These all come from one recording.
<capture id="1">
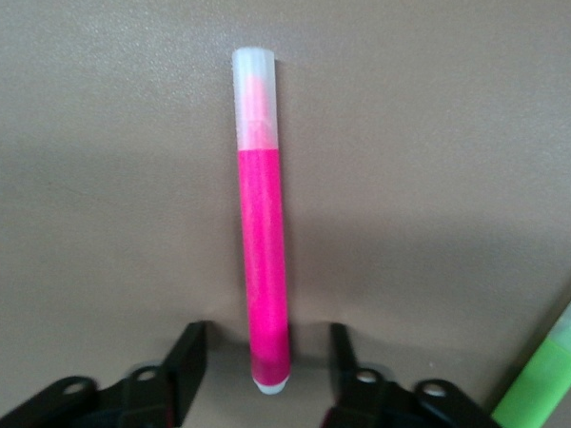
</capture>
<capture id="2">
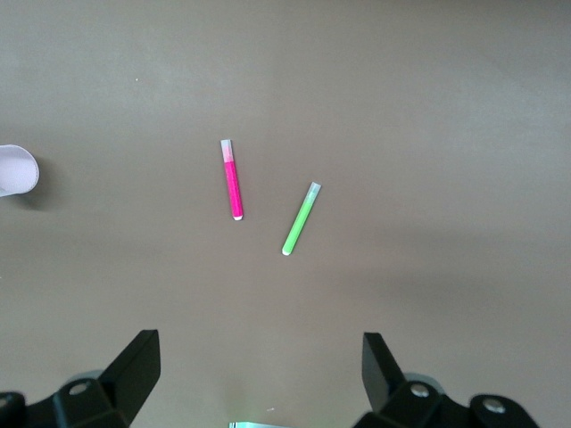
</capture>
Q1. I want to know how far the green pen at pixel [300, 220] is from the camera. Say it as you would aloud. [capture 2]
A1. fifty-seven centimetres

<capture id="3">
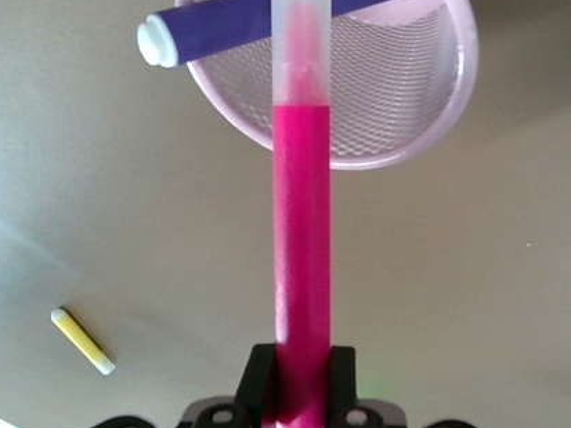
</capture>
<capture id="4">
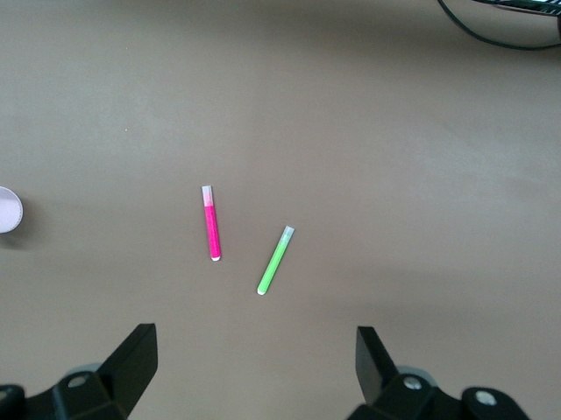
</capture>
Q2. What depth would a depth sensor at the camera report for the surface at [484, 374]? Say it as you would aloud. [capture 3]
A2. forty-five centimetres

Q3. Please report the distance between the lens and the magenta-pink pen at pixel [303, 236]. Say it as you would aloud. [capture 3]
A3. thirteen centimetres

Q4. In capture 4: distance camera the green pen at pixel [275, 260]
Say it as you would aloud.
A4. sixty centimetres

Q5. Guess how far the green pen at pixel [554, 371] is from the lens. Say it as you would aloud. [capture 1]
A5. fourteen centimetres

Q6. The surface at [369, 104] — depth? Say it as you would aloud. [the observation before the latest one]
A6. nineteen centimetres

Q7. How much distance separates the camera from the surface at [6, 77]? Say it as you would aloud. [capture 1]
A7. fifteen centimetres

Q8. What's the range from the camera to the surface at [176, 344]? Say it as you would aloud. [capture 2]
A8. sixty-four centimetres

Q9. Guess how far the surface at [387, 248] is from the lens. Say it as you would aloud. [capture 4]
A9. sixty-two centimetres

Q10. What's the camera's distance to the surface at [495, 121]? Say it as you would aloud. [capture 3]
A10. twenty-six centimetres

